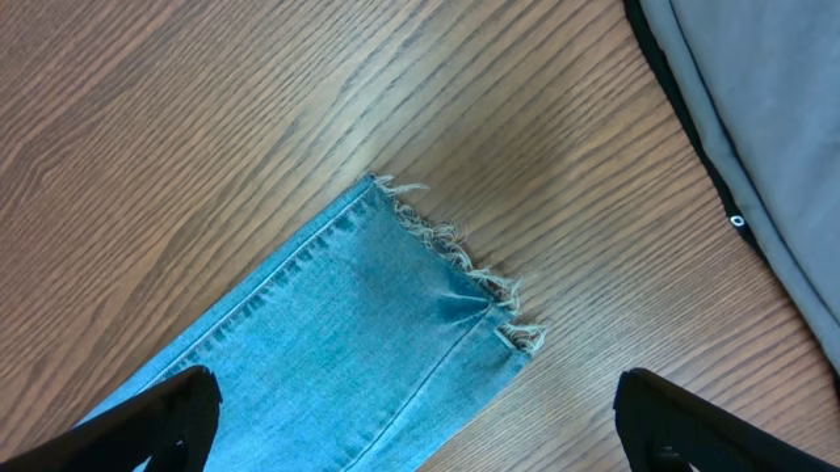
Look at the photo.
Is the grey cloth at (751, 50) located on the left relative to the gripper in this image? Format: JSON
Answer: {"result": false}
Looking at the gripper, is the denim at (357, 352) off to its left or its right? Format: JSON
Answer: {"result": "left"}
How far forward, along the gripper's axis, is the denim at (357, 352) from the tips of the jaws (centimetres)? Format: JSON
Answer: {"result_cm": 16.2}
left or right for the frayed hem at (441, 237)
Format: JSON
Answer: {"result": "right"}
